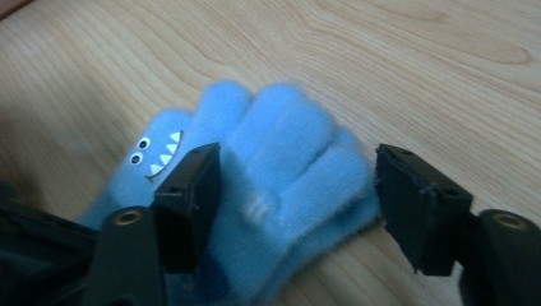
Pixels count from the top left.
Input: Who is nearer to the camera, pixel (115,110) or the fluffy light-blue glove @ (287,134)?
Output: the fluffy light-blue glove @ (287,134)
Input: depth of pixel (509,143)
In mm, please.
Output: roughly 109mm
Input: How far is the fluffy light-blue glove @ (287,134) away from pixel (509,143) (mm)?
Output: roughly 89mm
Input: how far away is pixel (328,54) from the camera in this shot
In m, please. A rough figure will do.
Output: roughly 0.14m
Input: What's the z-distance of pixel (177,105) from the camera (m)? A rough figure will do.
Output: roughly 0.14m
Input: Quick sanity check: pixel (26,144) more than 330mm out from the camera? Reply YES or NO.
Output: NO
